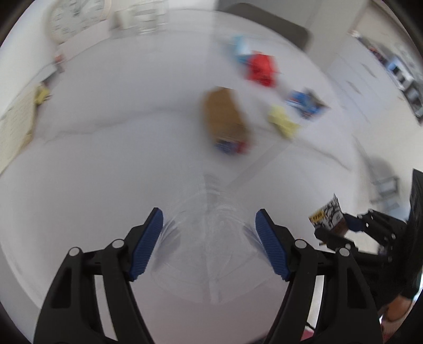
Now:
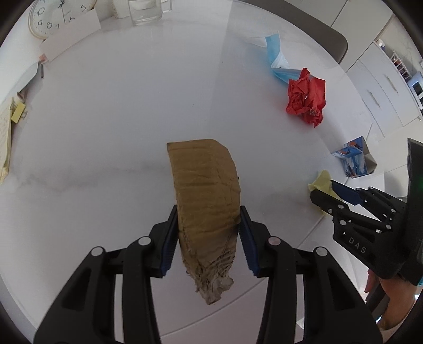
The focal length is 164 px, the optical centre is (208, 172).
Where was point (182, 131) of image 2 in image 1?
[183, 90]
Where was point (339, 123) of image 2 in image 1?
[295, 88]
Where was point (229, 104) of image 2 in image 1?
[211, 77]
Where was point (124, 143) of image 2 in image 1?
[147, 98]
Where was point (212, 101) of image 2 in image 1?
[200, 76]
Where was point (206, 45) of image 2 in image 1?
[195, 46]
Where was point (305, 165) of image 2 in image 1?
[264, 108]
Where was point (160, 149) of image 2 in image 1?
[170, 99]
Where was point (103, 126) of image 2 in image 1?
[131, 91]
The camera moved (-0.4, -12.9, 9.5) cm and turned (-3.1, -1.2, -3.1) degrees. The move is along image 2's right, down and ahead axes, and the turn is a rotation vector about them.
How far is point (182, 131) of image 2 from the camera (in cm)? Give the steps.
Match in image 1: (183, 90)
Lens distortion: too large to triangulate
Estimated depth ~ 18.5 cm
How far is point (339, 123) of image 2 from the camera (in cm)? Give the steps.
Match in image 1: (295, 88)
Lens distortion: too large to triangulate
Estimated depth ~ 22.6 cm
